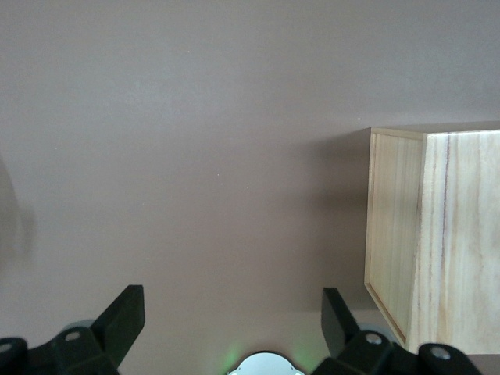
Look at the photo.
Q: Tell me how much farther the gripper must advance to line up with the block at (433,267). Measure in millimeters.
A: It's 264 mm.
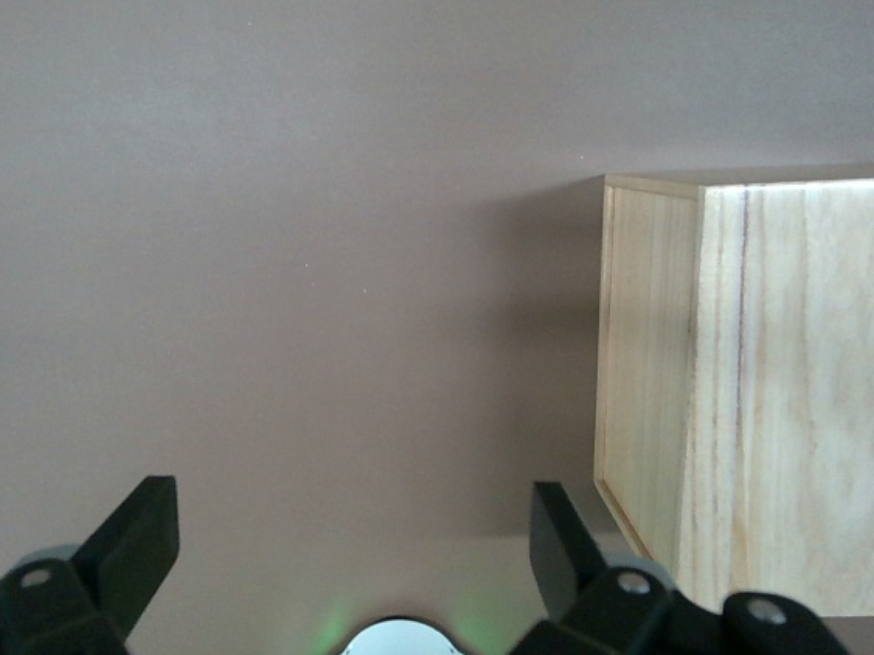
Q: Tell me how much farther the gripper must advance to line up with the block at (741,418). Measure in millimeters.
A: It's 270 mm.
